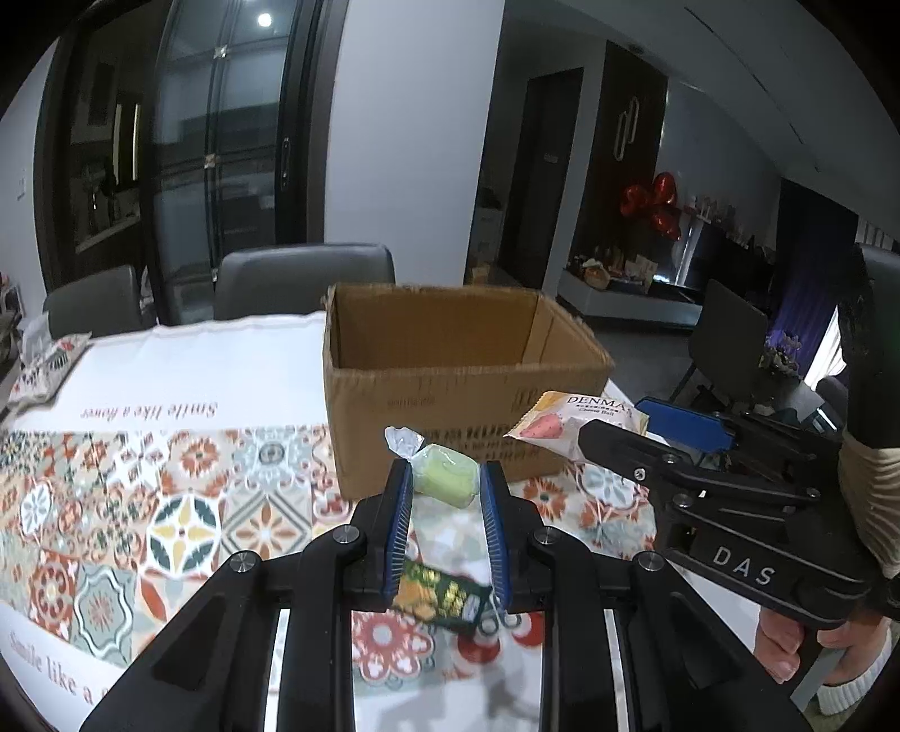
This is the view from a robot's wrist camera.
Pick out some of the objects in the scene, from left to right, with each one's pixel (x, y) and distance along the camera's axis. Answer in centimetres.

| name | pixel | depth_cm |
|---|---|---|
| dark gray chair | [295, 279] | 60.4 |
| dark green snack packet | [455, 603] | 22.4 |
| brown cardboard box | [458, 367] | 41.1 |
| brown cardboard box | [480, 274] | 148.5 |
| red balloon | [634, 198] | 199.0 |
| red balloon | [661, 220] | 195.5 |
| red balloon | [664, 188] | 198.4 |
| dark gray chair | [726, 344] | 108.3 |

